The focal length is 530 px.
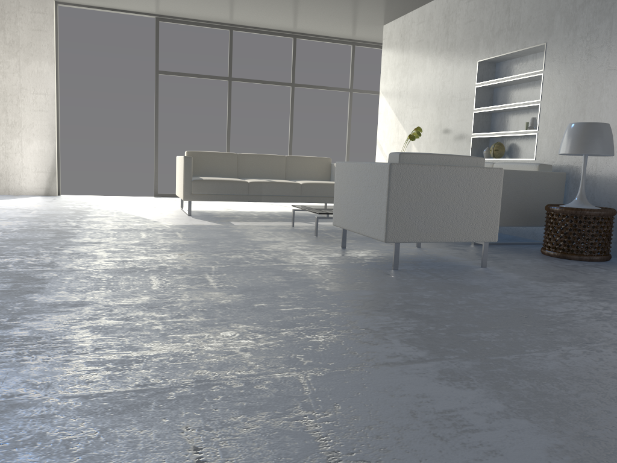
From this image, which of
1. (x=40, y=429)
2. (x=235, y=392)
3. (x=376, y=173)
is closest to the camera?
(x=40, y=429)

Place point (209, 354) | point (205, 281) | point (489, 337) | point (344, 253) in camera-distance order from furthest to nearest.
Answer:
point (344, 253), point (205, 281), point (489, 337), point (209, 354)

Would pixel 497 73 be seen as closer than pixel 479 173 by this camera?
No

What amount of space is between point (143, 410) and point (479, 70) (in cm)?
511

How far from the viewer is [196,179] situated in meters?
5.33

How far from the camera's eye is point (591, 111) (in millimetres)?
4080

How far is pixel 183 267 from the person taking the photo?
2811mm

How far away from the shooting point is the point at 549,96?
4487 mm

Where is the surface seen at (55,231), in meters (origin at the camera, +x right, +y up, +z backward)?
(-1.85, 0.00, -3.91)

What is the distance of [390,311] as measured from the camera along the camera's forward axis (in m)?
2.13

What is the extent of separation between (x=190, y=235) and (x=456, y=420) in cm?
305

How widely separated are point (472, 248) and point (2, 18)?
20.7 feet

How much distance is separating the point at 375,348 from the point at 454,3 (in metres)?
5.16

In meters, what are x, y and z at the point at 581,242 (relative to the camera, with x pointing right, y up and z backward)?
(1.83, -0.07, -3.59)

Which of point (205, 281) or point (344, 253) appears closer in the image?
point (205, 281)

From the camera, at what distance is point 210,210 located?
6070mm

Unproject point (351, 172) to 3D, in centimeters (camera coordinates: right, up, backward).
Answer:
(27, 37, -336)

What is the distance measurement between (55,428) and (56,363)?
38 cm

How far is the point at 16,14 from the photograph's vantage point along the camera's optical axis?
6.67 metres

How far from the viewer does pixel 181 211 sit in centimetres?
571

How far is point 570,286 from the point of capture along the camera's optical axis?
2754 millimetres

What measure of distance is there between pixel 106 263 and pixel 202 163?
3209 millimetres

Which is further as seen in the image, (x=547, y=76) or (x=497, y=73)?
(x=497, y=73)
